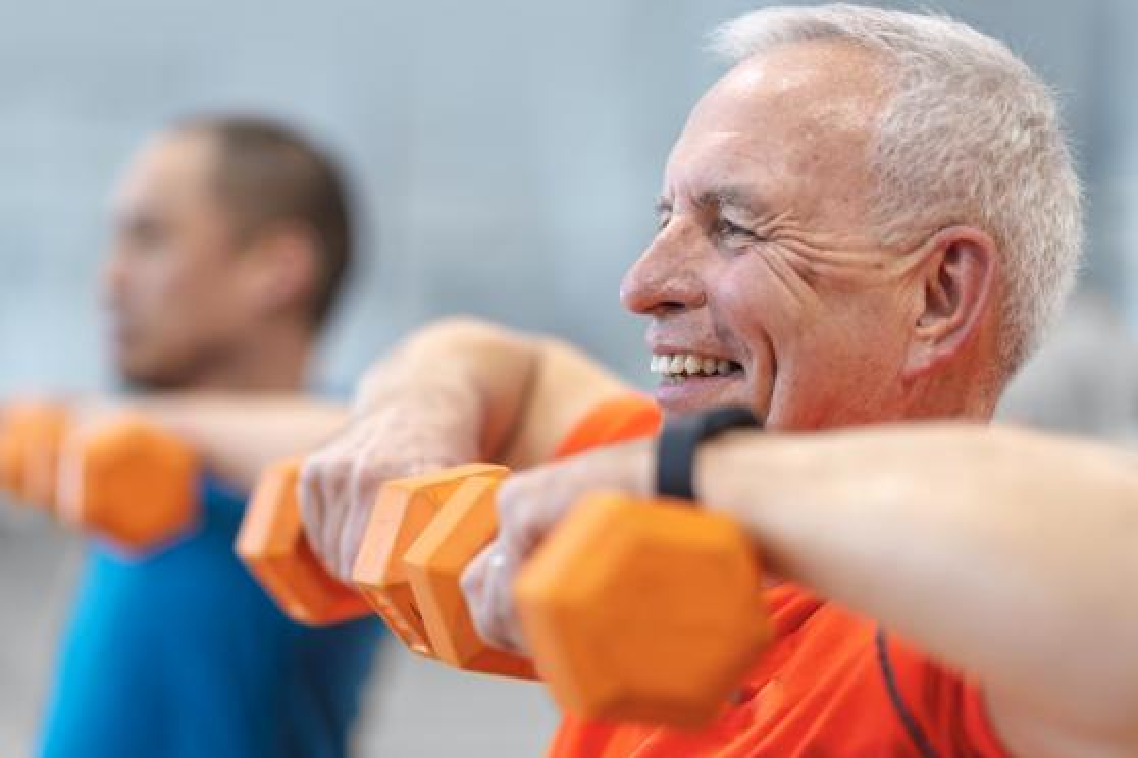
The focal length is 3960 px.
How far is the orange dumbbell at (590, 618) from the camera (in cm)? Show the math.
Endpoints: (402, 570), (770, 628)
Real size ~ 13.3 cm
Apparent size = sqrt((770 - 402)**2 + (628 - 570)**2) = 373 px
Depth = focal length * real size / apparent size = 3960 * 13.3 / 373 = 141.2 cm
